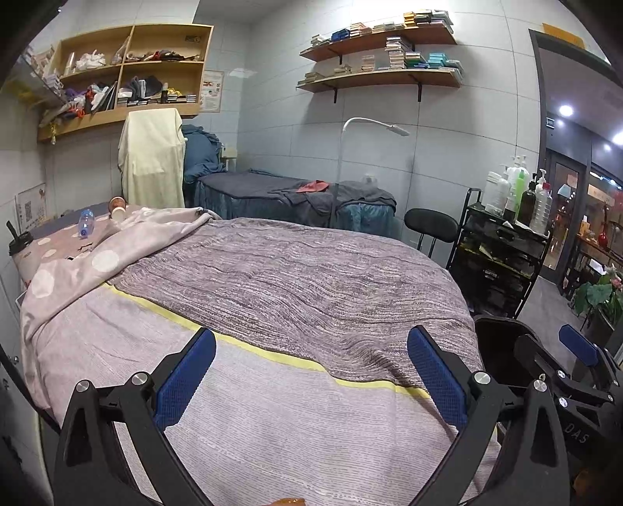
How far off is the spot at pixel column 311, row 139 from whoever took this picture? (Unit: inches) 70.8
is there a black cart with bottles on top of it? yes, there is
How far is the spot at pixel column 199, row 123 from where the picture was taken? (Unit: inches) 89.4
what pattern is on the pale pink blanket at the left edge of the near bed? dots
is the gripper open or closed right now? open
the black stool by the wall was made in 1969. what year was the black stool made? the black stool was made in 1969.
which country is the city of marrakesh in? marrakesh is in morocco.
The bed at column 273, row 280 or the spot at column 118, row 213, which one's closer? bed
